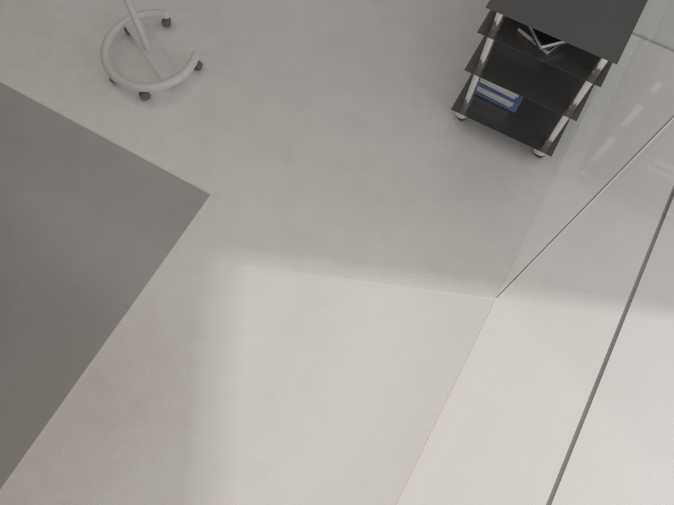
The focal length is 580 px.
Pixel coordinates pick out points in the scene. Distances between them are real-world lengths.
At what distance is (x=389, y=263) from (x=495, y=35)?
3.74ft

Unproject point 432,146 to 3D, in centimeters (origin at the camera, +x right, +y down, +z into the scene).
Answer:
(51, -57, 313)

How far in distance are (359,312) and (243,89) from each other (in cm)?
142

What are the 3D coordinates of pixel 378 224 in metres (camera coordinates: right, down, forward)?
(0.21, -0.14, 2.97)

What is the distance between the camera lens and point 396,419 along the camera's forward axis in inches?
104

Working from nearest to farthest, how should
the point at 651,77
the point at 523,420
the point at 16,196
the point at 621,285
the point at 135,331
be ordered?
1. the point at 621,285
2. the point at 523,420
3. the point at 651,77
4. the point at 135,331
5. the point at 16,196

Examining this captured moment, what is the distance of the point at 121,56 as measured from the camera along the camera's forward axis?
3311 mm

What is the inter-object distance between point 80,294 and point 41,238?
0.38 m

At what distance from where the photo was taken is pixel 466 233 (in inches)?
117

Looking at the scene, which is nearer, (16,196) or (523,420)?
(523,420)

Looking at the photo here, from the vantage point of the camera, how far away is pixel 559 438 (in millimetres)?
1007

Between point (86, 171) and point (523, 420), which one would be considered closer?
point (523, 420)

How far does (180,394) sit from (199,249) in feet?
2.32

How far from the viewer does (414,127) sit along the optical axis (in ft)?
10.4

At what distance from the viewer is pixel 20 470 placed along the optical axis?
254cm

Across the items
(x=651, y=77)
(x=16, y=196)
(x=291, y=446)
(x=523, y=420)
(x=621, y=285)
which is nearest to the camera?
(x=621, y=285)

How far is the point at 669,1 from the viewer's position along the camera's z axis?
2361mm

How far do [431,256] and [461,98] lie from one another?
0.87 metres

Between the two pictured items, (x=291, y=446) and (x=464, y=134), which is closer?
(x=291, y=446)

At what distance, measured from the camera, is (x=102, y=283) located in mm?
2835

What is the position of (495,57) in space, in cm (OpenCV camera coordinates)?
(76, -93, 279)

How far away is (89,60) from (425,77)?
1897mm

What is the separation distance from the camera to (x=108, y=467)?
2.55 metres
